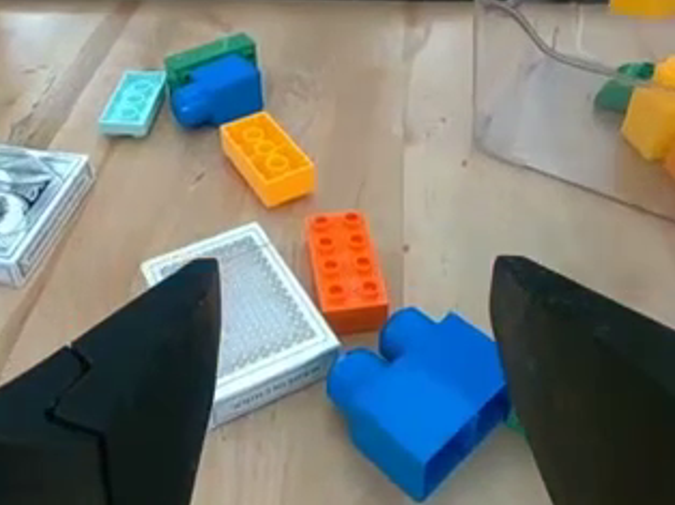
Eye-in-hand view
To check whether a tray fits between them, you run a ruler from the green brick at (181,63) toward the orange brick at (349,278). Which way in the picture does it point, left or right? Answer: Right.
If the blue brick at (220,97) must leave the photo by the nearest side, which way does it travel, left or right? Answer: Left.
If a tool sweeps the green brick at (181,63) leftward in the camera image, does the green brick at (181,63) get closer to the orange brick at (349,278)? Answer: No.
